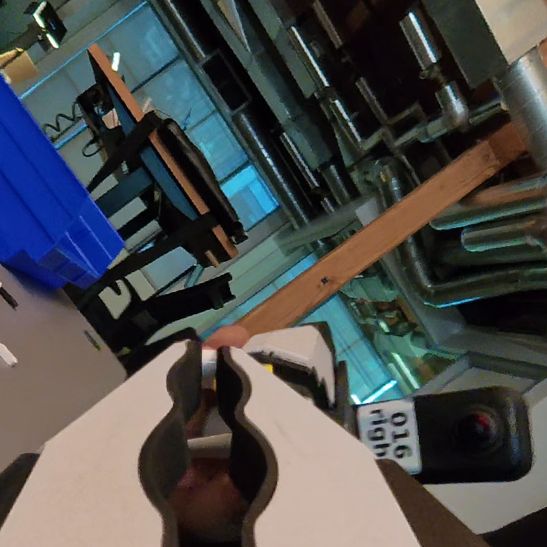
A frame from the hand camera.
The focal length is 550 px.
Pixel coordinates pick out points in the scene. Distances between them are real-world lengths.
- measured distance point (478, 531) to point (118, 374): 3.07 metres
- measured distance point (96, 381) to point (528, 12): 2.88 metres
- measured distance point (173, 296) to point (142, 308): 0.19 metres
